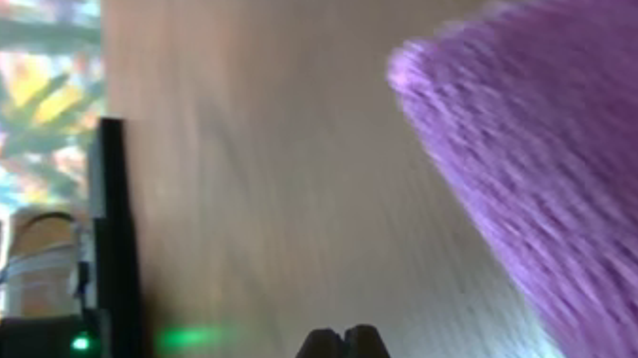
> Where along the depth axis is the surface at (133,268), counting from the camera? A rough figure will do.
46 cm
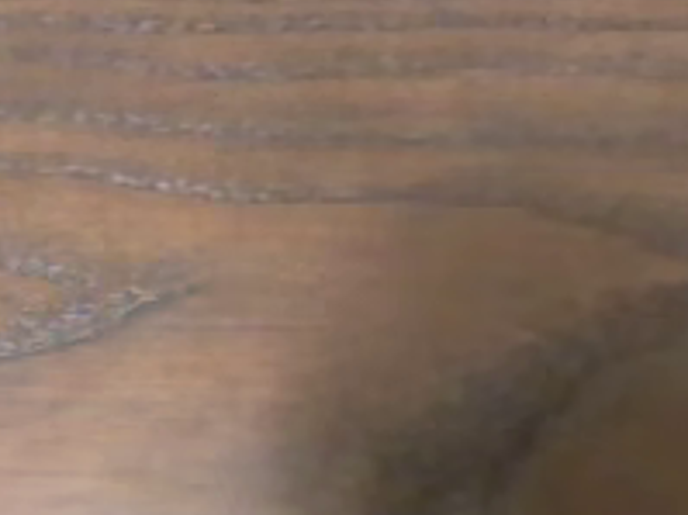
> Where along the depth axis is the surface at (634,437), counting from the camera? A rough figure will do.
16 cm
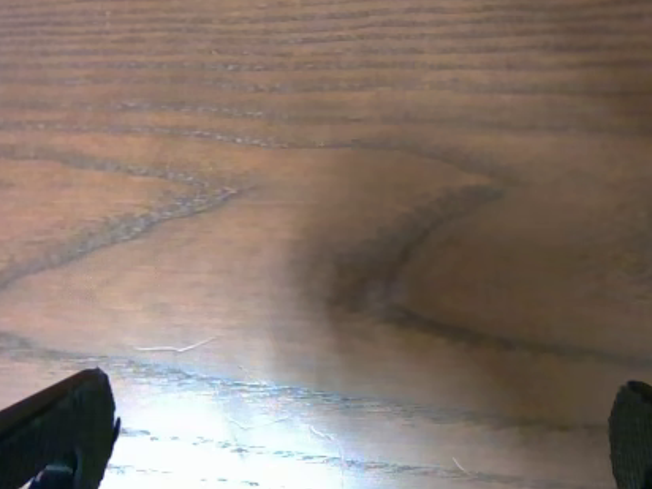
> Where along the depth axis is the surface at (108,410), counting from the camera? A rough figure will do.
10 cm
